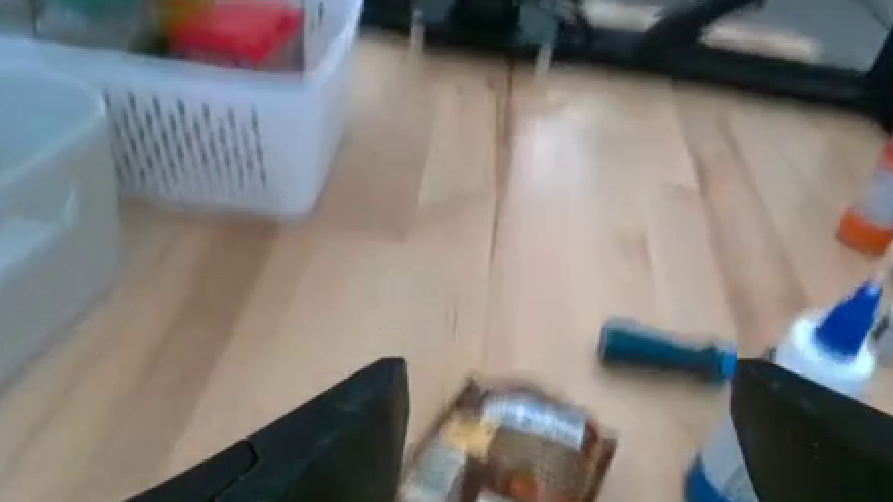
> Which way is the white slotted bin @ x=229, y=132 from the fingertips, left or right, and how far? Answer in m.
In the left-right direction, the white slotted bin @ x=229, y=132 is displaced from the claw by 0.145 m left.
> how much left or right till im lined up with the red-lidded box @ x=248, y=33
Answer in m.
The arm's lateral step to align the jaws with the red-lidded box is 0.145 m left.
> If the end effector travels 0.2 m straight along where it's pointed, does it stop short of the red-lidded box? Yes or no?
yes
